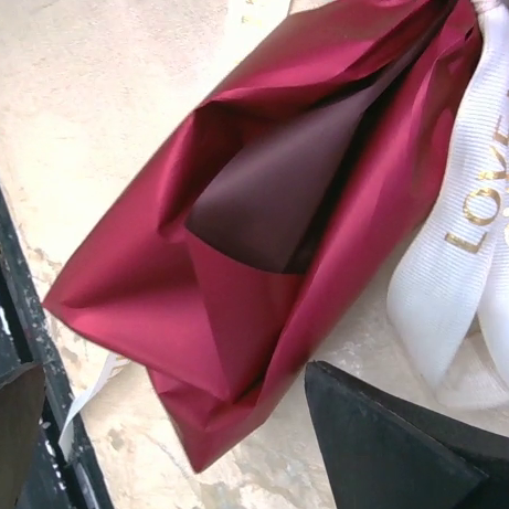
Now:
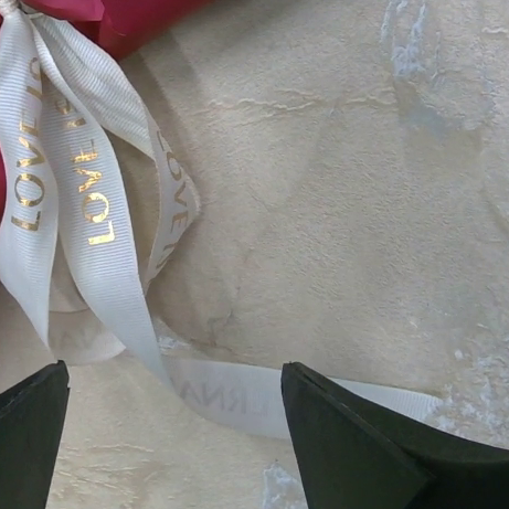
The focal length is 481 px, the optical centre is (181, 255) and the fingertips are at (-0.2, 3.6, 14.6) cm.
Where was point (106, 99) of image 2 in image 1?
out of view
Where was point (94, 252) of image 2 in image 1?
out of view
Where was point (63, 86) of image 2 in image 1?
out of view
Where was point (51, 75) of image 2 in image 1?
out of view
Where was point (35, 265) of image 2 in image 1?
[464, 292]
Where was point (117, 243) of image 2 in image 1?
out of view
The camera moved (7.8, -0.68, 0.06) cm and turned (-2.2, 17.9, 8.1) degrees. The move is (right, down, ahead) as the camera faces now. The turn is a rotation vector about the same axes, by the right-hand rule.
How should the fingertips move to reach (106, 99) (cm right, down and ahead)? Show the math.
In image 1: out of view, so can't triangulate
Depth: about 15.0 cm
Right of the camera = (x - centre x) * depth / focal length = (106 - 181) * 15.0 / 481 = -2.3 cm
Down from the camera = (y - centre y) * depth / focal length = (99 - 255) * 15.0 / 481 = -4.9 cm
Offset = (right, down, depth) - fingertips = (-2.3, -4.9, 15.0) - (-0.2, 3.6, 14.6) = (-2.1, -8.5, 0.4) cm
Between the fingers? no
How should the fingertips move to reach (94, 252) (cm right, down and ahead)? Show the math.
In image 1: out of view, so can't triangulate
Depth: about 15.5 cm
Right of the camera = (x - centre x) * depth / focal length = (94 - 181) * 15.5 / 481 = -2.8 cm
Down from the camera = (y - centre y) * depth / focal length = (252 - 255) * 15.5 / 481 = -0.1 cm
Offset = (right, down, depth) - fingertips = (-2.8, -0.1, 15.5) - (-0.2, 3.6, 14.6) = (-2.6, -3.7, 0.9) cm
Between the fingers? no
